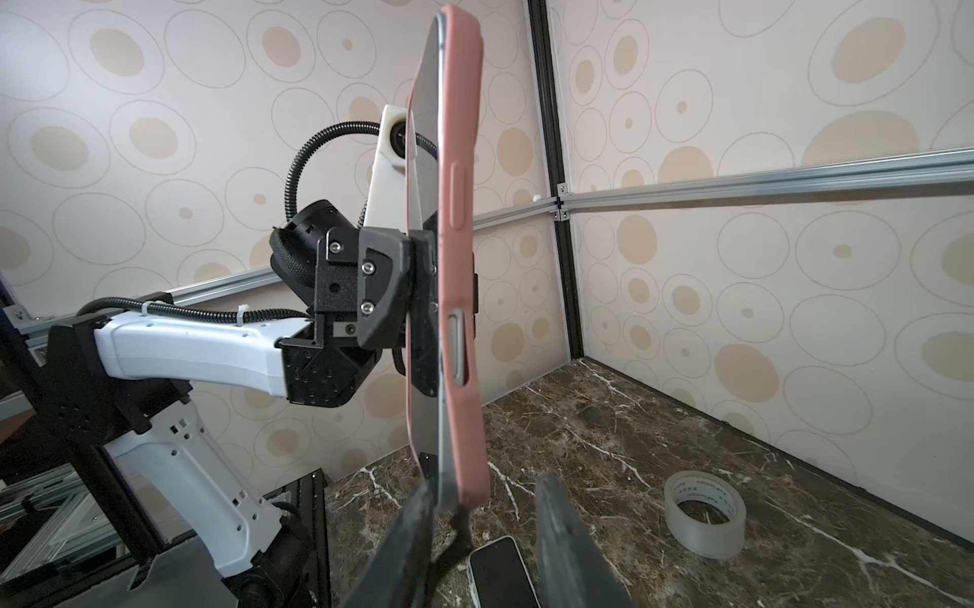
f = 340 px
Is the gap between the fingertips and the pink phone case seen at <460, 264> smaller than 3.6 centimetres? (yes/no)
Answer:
No
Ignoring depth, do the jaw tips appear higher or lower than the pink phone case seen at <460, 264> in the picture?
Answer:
Lower
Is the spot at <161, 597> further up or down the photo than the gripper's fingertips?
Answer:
Down
